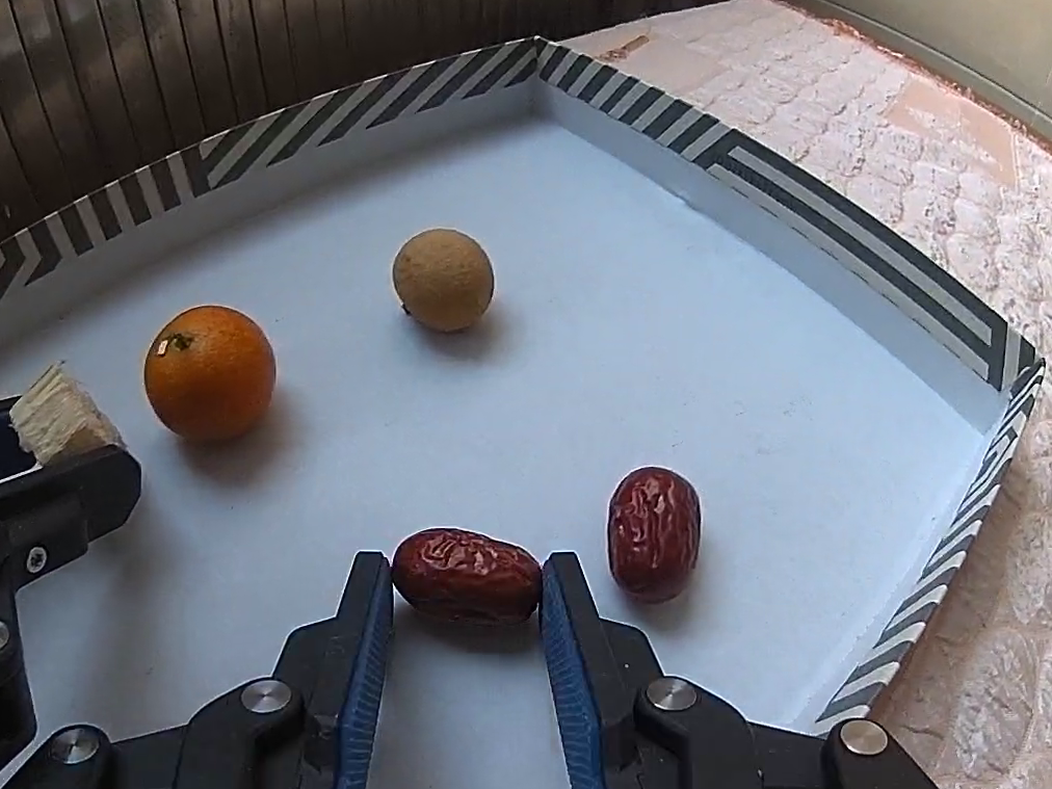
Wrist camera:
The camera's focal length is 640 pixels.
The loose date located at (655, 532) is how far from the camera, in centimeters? 11.9 cm
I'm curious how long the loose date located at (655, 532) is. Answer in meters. 0.027 m
